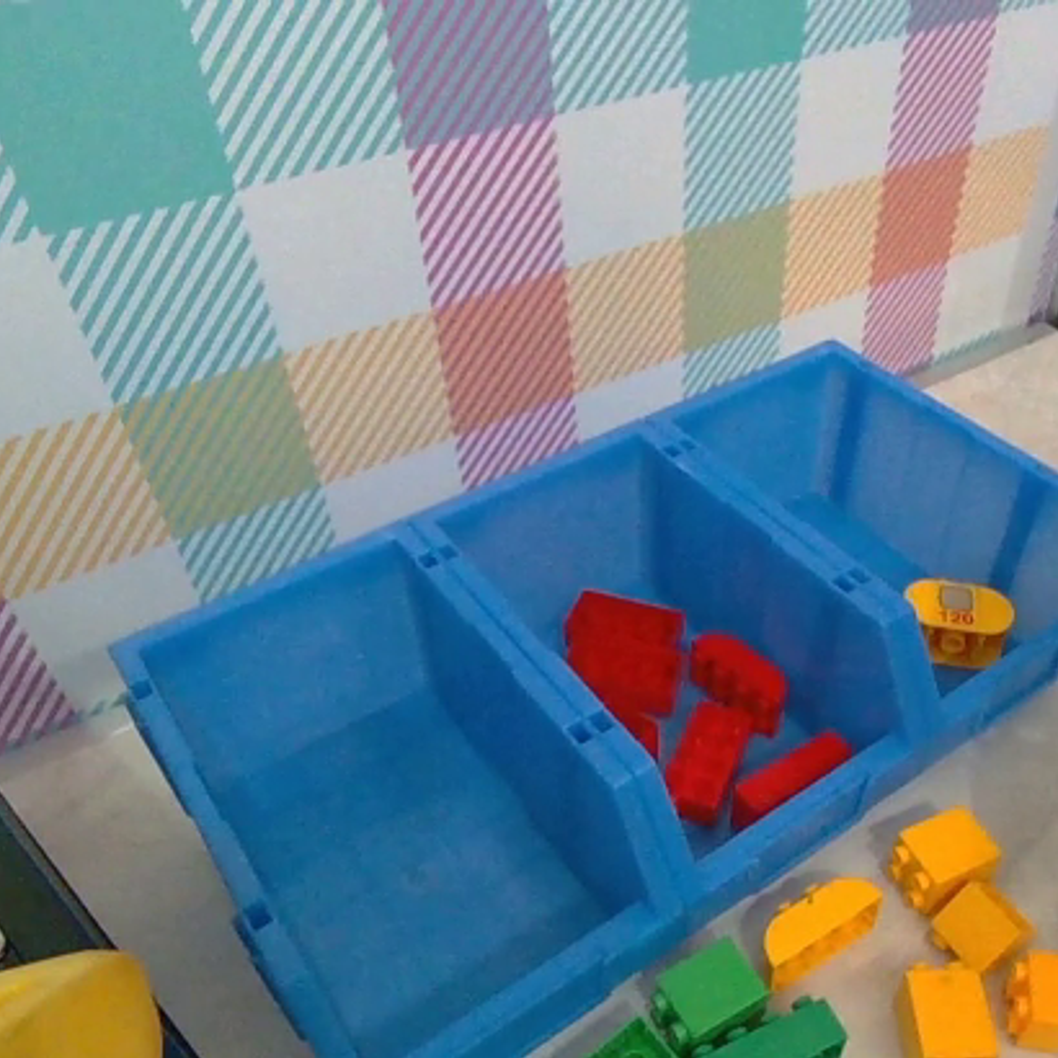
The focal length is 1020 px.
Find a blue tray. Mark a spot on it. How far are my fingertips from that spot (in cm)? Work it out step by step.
Where the fingertips would meet: pixel (659, 1006), depth ≈ 9.3 cm
Blue tray: pixel (450, 850), depth ≈ 51.2 cm
Ahead = object depth − fingertip depth = 51.2 − 9.3 = 41.9 cm
Right of the fingertips ≈ -10.2 cm
Down from the fingertips ≈ 8.0 cm
Straight-line distance = √(ahead² + right² + down²) = √(41.9² + (-10.2)² + 8.0²) = 43.9 cm
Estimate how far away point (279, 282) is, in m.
0.52
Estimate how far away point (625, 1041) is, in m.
0.43
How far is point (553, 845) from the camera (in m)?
0.51
